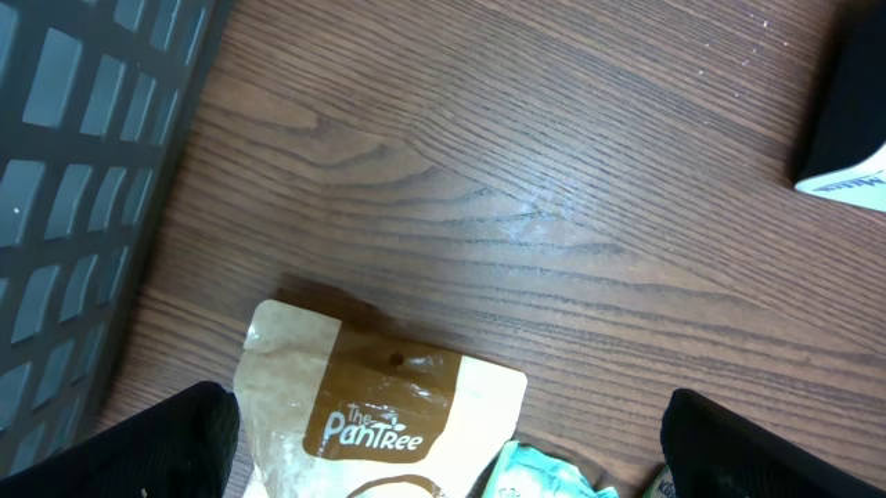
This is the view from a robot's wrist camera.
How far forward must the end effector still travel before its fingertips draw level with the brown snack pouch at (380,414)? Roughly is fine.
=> 0.10 m
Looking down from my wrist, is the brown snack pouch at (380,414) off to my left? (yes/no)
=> yes
